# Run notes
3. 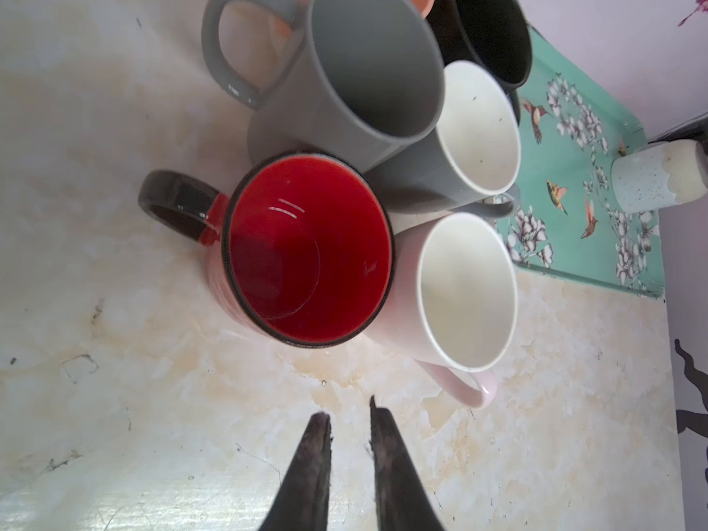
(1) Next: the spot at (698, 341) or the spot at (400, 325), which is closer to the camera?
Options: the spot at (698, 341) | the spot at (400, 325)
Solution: the spot at (400, 325)
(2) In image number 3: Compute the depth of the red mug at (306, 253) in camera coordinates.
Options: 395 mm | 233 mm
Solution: 233 mm
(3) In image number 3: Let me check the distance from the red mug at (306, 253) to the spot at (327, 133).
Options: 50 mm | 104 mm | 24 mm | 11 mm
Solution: 104 mm
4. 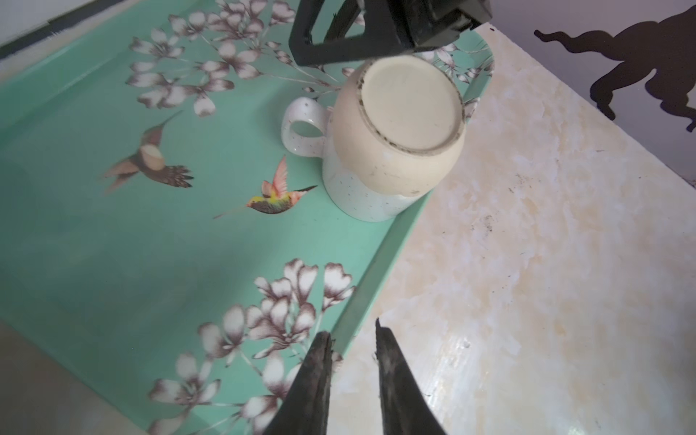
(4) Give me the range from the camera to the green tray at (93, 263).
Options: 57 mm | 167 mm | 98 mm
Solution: 167 mm
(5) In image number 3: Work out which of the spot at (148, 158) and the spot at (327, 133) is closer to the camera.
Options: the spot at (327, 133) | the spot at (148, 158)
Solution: the spot at (327, 133)
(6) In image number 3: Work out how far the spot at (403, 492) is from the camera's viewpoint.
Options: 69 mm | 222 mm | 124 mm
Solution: 69 mm
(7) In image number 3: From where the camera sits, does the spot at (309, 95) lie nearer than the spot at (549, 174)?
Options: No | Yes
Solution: Yes
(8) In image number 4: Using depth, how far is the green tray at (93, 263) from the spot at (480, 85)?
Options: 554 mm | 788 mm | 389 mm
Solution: 389 mm
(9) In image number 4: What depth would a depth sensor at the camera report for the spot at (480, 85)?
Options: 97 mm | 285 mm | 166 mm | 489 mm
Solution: 285 mm
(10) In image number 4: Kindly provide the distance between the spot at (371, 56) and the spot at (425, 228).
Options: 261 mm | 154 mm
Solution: 154 mm
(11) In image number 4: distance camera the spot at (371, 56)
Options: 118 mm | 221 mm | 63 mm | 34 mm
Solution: 118 mm
